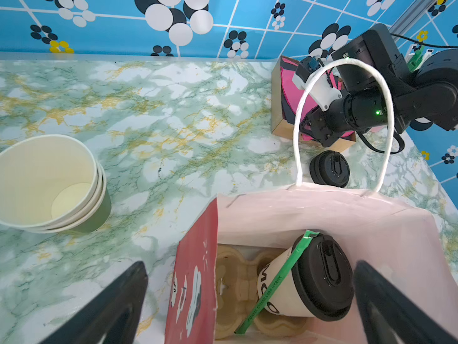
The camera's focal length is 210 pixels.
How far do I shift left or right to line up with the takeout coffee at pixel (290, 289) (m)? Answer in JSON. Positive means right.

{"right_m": 0.050}

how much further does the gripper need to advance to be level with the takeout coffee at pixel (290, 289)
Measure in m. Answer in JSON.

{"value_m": 0.088}

